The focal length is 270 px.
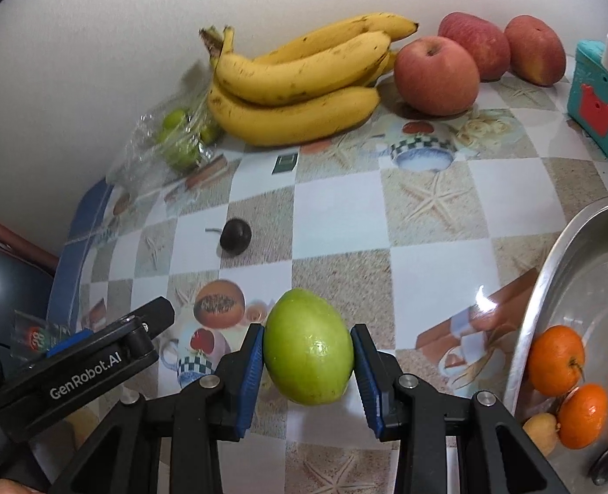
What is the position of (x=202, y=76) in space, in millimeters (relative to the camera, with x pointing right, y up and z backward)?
(-137, 235, -294)

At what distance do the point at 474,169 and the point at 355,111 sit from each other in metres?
0.101

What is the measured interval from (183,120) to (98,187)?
37.9 centimetres

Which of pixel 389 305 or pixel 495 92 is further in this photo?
pixel 495 92

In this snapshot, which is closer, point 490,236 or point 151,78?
point 490,236

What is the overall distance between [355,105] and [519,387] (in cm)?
21.3

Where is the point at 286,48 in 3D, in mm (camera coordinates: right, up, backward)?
(-16, 186, -201)

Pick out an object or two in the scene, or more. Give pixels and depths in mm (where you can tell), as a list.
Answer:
- checked tablecloth (429, 268): 143 mm
- green fruit (309, 347): 93 mm
- bananas (298, 89): 186 mm
- dark cherry (237, 235): 189 mm
- metal bowl (539, 312)

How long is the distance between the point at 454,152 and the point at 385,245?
0.297 ft

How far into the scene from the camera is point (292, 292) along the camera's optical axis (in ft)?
0.379

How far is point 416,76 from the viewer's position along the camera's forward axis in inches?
6.09

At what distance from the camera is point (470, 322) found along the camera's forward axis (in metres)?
0.122

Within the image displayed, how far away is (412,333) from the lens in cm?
13.4

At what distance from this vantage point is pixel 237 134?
23.3 centimetres

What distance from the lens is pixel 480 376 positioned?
10.8 centimetres

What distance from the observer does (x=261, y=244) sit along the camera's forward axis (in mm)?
198

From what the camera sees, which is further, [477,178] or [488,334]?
[477,178]

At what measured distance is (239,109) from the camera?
0.733 feet
